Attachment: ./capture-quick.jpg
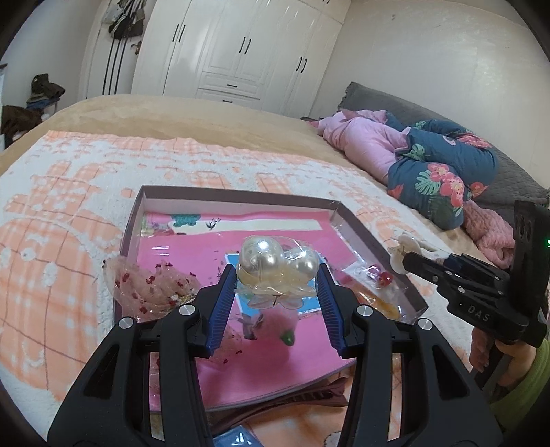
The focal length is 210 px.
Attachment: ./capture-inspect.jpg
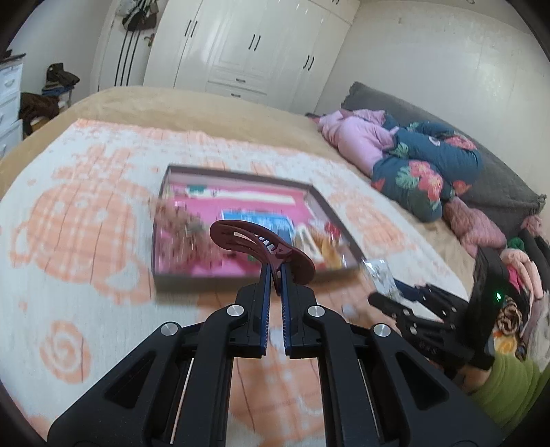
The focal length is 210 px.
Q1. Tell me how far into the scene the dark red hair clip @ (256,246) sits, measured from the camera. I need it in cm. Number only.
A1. 14.4

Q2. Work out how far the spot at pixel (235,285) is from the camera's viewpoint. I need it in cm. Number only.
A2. 21.5

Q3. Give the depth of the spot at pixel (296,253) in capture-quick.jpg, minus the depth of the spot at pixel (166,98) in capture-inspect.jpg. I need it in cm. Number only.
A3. -78.9

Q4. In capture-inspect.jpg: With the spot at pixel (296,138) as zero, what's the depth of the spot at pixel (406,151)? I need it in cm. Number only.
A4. -20.6

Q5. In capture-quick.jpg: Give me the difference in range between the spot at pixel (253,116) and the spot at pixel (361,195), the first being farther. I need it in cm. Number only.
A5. 60.2

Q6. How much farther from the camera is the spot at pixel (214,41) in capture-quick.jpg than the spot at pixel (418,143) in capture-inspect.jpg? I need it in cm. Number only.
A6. 96.1

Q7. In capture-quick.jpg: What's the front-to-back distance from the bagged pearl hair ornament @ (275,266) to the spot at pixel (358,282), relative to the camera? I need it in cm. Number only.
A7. 12.6

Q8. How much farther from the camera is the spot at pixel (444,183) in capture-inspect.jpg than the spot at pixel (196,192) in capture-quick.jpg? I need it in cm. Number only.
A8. 45.0

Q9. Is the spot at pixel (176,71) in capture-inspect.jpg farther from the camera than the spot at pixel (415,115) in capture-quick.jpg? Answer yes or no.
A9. yes

